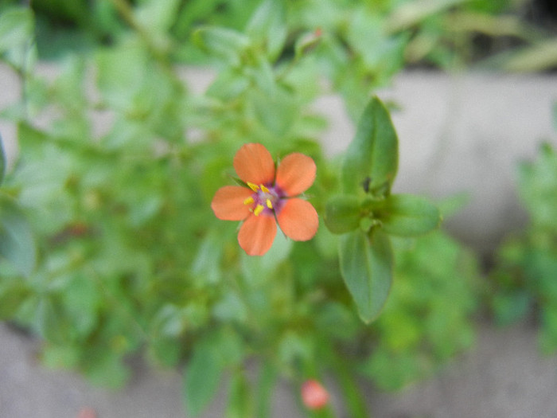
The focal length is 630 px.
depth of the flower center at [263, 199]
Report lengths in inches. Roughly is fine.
roughly 3 in
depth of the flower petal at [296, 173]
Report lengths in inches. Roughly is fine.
roughly 3 in
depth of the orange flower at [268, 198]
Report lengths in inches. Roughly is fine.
roughly 3 in
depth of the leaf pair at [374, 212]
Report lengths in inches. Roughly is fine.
roughly 3 in
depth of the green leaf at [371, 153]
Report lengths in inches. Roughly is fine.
roughly 3 in
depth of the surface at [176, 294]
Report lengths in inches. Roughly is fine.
roughly 4 in
